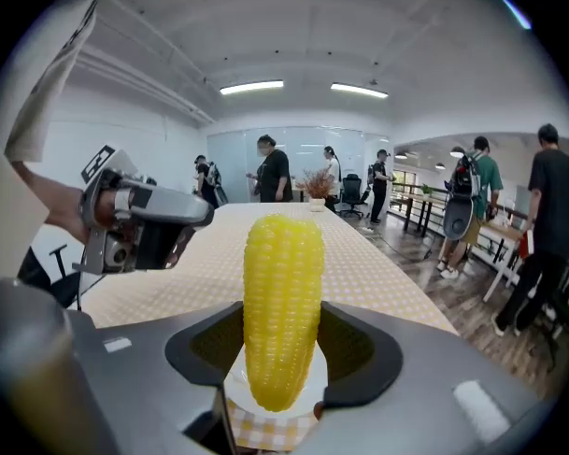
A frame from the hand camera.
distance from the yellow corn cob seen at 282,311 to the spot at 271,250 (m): 0.04
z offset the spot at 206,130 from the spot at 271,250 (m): 2.97
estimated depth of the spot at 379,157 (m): 2.52
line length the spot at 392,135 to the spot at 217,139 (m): 4.96
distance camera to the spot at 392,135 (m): 3.13
